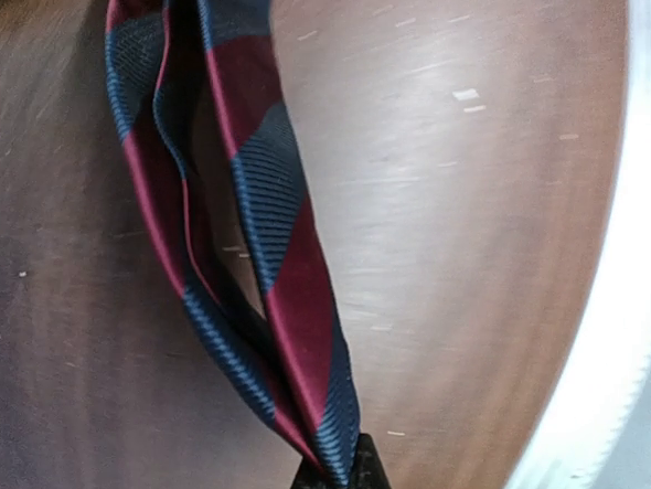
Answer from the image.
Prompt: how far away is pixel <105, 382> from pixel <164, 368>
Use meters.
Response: That's roughly 0.026 m.

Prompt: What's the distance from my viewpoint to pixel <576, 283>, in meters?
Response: Close to 0.174 m.

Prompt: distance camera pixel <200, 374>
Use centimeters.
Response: Maybe 12.6 cm.

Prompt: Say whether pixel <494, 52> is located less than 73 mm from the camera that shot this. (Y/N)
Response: N

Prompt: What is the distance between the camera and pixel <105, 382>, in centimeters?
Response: Roughly 11.6 cm.

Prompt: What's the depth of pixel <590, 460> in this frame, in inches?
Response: Close to 8.5 in.

